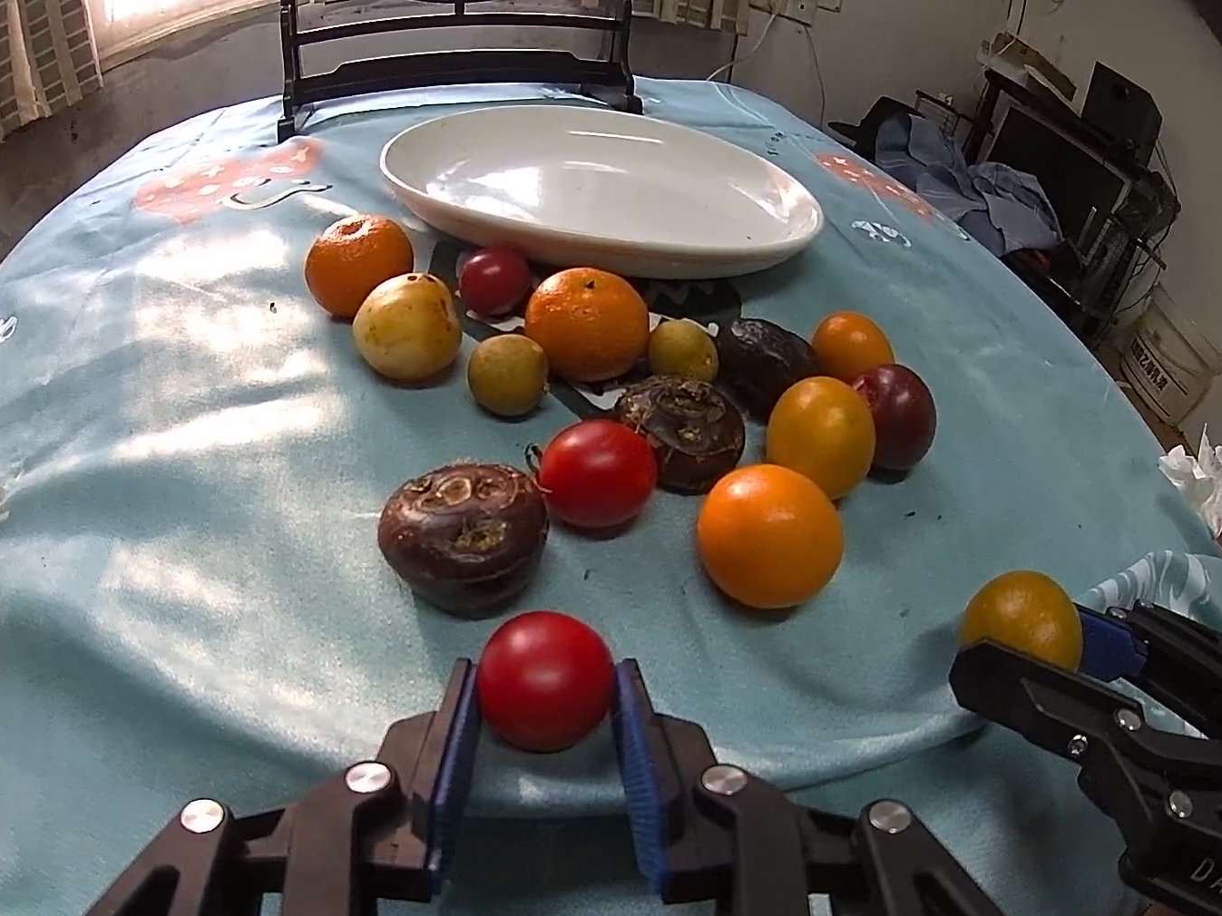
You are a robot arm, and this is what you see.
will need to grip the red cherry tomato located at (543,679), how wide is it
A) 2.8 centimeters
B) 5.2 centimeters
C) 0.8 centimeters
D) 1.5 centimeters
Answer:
A)
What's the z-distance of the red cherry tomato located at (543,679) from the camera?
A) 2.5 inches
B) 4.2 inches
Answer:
B)
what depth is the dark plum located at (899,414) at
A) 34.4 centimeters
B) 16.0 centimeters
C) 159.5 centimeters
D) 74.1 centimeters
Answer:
B)
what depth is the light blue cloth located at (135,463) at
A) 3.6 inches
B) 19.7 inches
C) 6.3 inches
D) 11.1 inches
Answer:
C)
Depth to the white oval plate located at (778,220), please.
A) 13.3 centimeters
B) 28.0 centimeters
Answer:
B)
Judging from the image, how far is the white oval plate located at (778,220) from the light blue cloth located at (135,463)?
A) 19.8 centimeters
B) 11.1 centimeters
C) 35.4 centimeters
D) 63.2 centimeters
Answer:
C)
